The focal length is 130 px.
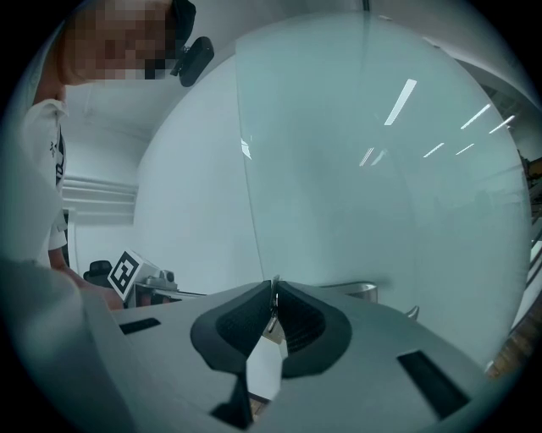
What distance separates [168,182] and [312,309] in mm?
716

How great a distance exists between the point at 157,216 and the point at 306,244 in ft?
2.363

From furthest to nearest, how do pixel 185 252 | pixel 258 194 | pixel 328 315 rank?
pixel 185 252 → pixel 258 194 → pixel 328 315

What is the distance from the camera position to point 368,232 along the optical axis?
6.77 inches

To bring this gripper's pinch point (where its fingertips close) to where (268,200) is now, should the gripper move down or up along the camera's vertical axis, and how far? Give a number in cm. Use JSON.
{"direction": "up", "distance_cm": 8.3}

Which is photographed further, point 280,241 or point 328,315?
point 280,241

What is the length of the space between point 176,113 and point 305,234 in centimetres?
118.5

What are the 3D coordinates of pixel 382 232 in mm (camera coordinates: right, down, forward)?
(173, 24, 165)

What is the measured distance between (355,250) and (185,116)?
1.004m

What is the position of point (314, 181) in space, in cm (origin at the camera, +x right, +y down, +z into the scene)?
(7.2, -6.1, 20.8)

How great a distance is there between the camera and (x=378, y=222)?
16.8cm

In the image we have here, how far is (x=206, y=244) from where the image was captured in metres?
0.350

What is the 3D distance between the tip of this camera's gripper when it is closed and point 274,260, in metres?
0.116

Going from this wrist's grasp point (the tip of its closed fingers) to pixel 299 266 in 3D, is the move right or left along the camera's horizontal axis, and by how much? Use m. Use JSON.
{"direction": "right", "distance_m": 0.052}

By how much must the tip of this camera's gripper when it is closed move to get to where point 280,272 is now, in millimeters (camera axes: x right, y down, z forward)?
(21, 46, 107)

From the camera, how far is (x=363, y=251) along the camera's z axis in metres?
0.172

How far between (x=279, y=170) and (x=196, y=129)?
0.541 metres

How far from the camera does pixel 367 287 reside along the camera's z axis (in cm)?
15.1

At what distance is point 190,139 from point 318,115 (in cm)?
55.2

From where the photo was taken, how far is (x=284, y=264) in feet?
0.697

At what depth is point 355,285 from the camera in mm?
160

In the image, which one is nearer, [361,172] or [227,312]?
[227,312]

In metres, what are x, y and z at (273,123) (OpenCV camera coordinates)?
(0.001, -0.216, 0.258)

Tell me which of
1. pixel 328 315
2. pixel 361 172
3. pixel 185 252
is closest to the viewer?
pixel 328 315

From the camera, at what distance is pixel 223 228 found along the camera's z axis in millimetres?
319

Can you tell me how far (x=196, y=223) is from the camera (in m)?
0.379
